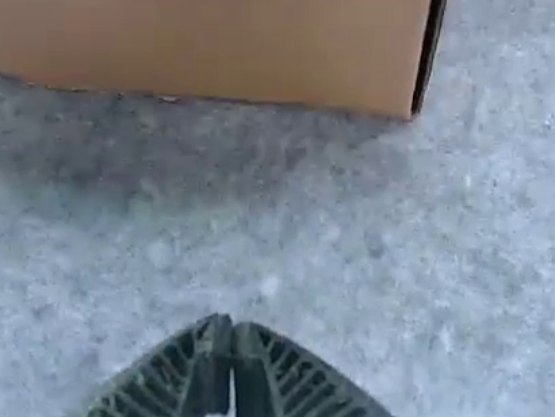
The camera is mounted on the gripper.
What's the range from the camera to the surface at (441, 329) in centimeters? Number only.
Answer: 16.1
How much distance lies between the box seen at (184, 25) and the surface at (23, 410), point to point in centimeters? Number only.
Answer: 10.9
Determine the distance from the surface at (264, 305) to the surface at (29, 44). [centimeters] Number only.
Answer: 10.5
The surface at (23, 410) or the surface at (4, 84), farther from camera?
Answer: surface at (4, 84)
